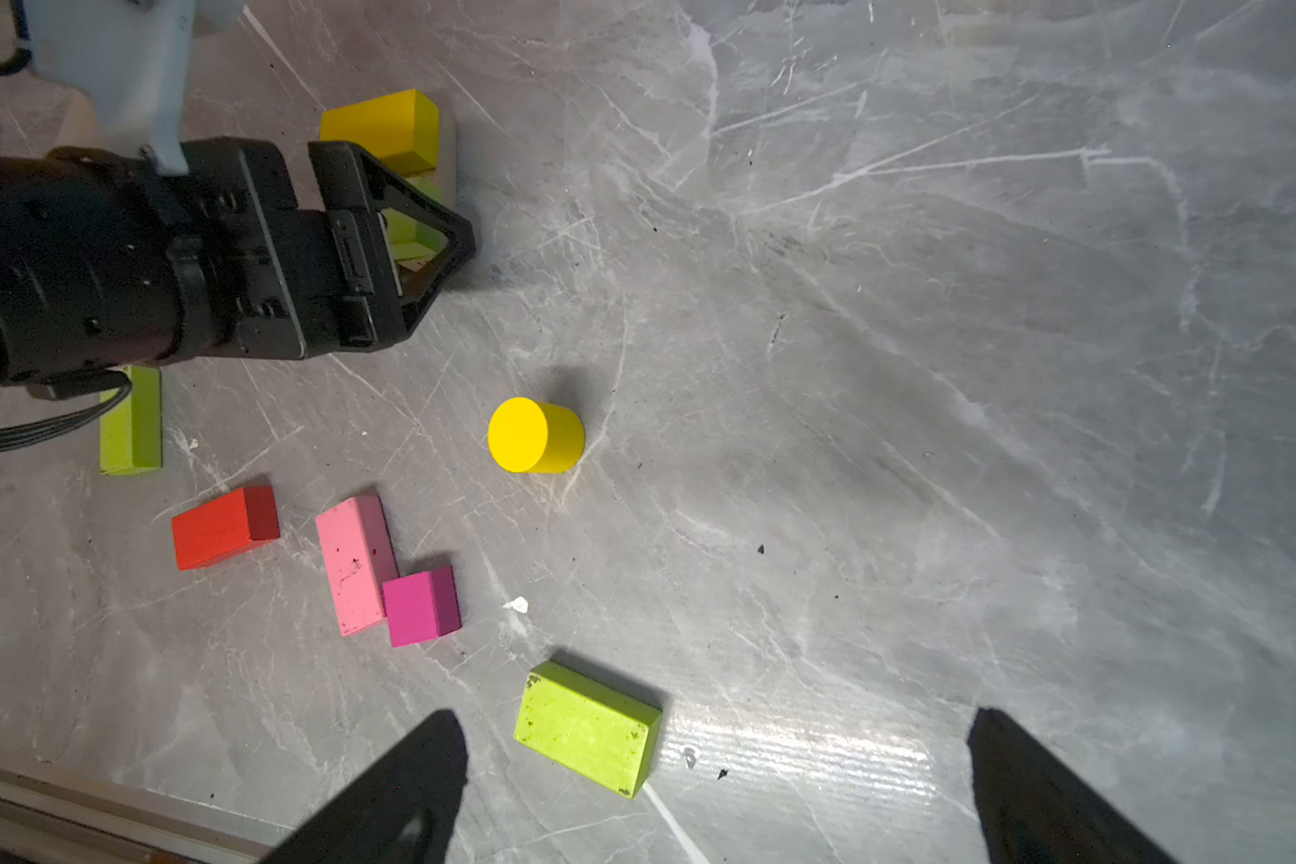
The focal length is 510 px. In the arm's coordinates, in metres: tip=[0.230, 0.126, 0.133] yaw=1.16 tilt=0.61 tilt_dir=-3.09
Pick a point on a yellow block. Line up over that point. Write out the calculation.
Yellow block: at (393, 125)
Going straight down, the gripper lands at: (799, 598)
Gap right in the picture ≈ -0.187 m
Gap up in the picture ≈ 0.206 m
Picture right, in the arm's axes = (cos(yaw), sin(yaw)) = (cos(1.16), sin(1.16)) = (0.399, 0.917)
Picture up, in the arm's axes = (-sin(yaw), cos(yaw)) = (-0.917, 0.399)
Move = gap right * picture right + gap up * picture up = -0.187 * (0.399, 0.917) + 0.206 * (-0.917, 0.399) = (-0.264, -0.089) m
New position = tip + move = (0.230, 0.126) + (-0.264, -0.089) = (-0.034, 0.037) m
Length of the move = sqrt((-0.264)^2 + (-0.089)^2) = 0.279 m
Lined up already (within 0.02 m)? 0.279 >= 0.02, so no
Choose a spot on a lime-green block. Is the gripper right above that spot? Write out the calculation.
Lime-green block: at (587, 726)
Going straight down, the gripper lands at: (799, 598)
Gap right in the picture ≈ -0.087 m
Gap up in the picture ≈ -0.052 m
Picture right, in the arm's axes = (cos(yaw), sin(yaw)) = (cos(1.16), sin(1.16)) = (0.399, 0.917)
Picture up, in the arm's axes = (-sin(yaw), cos(yaw)) = (-0.917, 0.399)
Move = gap right * picture right + gap up * picture up = -0.087 * (0.399, 0.917) + (-0.052) * (-0.917, 0.399) = (0.013, -0.101) m
New position = tip + move = (0.230, 0.126) + (0.013, -0.101) = (0.243, 0.025) m
Length of the move = sqrt(0.013^2 + (-0.101)^2) = 0.102 m
Lined up (within 0.02 m)? 0.102 >= 0.02, so no
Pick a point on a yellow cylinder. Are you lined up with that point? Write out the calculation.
Yellow cylinder: at (536, 433)
Going straight down, the gripper lands at: (799, 598)
Gap right in the picture ≈ -0.104 m
Gap up in the picture ≈ 0.064 m
Picture right, in the arm's axes = (cos(yaw), sin(yaw)) = (cos(1.16), sin(1.16)) = (0.399, 0.917)
Picture up, in the arm's axes = (-sin(yaw), cos(yaw)) = (-0.917, 0.399)
Move = gap right * picture right + gap up * picture up = -0.104 * (0.399, 0.917) + 0.064 * (-0.917, 0.399) = (-0.100, -0.070) m
New position = tip + move = (0.230, 0.126) + (-0.100, -0.070) = (0.130, 0.056) m
Length of the move = sqrt((-0.100)^2 + (-0.070)^2) = 0.122 m
Lined up (within 0.02 m)? 0.122 >= 0.02, so no
